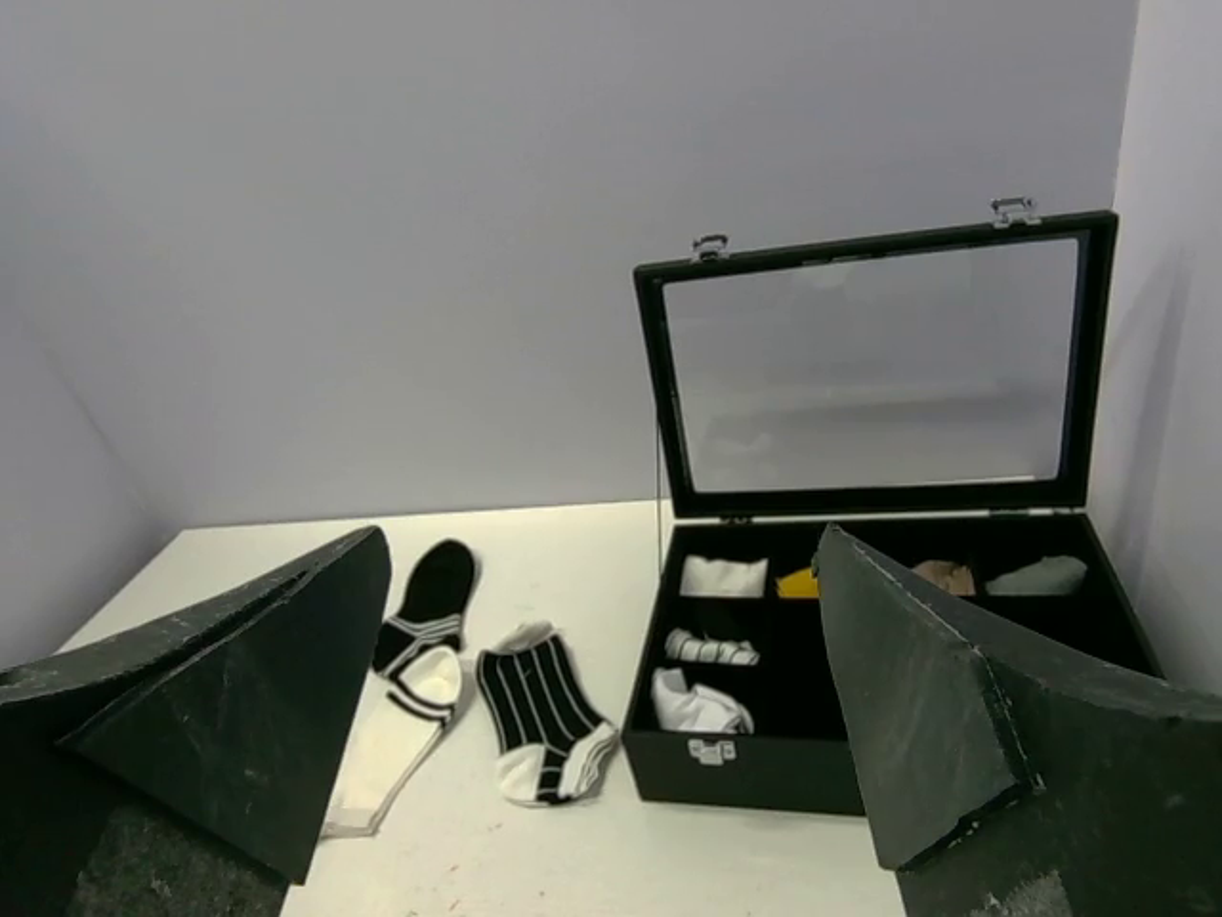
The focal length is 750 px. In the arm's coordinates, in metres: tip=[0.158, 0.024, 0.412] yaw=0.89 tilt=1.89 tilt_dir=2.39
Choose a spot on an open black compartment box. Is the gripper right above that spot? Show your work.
Open black compartment box: at (764, 772)
Where the gripper would land: below the image
Offset right in the image: about 0.018 m
Offset up in the image: about 0.202 m
Image right, in the arm's axes = (cos(yaw), sin(yaw)) = (cos(0.89), sin(0.89)) = (0.629, 0.777)
Image up, in the arm's axes = (-sin(yaw), cos(yaw)) = (-0.777, 0.629)
Move = offset right * image right + offset up * image up = 0.018 * (0.629, 0.777) + 0.202 * (-0.777, 0.629) = (-0.146, 0.141) m
New position = tip + move = (0.158, 0.024) + (-0.146, 0.141) = (0.012, 0.165) m
Distance to move = sqrt((-0.146)^2 + 0.141^2) = 0.203 m
Lined up (within 0.02 m)? 0.203 >= 0.02, so no
